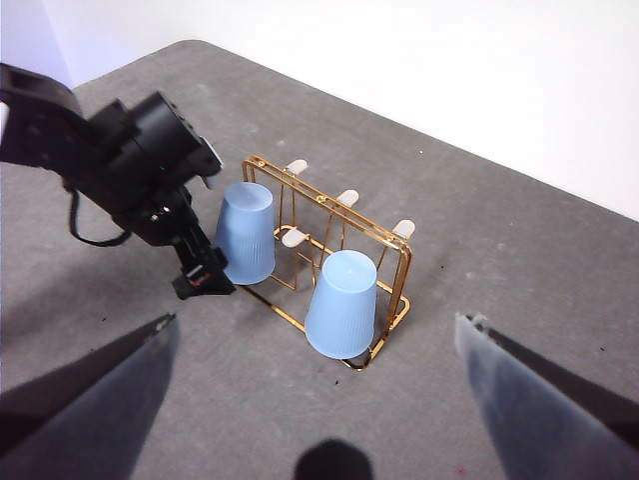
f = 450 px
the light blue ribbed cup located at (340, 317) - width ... 7 centimeters
